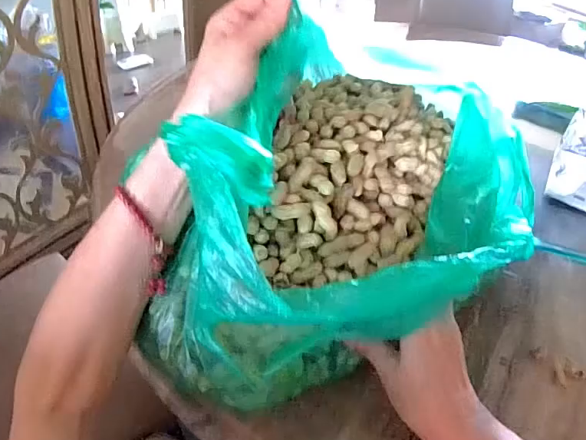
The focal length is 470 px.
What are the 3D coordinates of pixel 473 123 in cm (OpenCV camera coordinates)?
(17.4, -9.7, 43.3)

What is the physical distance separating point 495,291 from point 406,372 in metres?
0.207

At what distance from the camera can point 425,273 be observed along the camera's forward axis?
276 millimetres

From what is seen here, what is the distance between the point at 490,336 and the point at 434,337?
14.1 cm

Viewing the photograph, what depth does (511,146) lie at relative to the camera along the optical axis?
17.20 inches

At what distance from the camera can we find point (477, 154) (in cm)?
41.9

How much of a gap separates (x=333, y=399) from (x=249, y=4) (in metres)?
0.306

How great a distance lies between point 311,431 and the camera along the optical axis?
0.341 metres

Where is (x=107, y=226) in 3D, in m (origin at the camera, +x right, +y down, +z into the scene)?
(-0.120, 0.002, 0.289)

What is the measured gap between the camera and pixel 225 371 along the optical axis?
301 millimetres

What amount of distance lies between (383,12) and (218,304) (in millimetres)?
2937

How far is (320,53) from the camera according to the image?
0.323 metres

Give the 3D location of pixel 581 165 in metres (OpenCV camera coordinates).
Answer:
(0.336, -0.074, 0.480)

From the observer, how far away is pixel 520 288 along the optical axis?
0.457 meters

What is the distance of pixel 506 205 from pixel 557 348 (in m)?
0.148

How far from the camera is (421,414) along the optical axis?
0.285 metres

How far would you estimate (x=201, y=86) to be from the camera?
0.290 metres
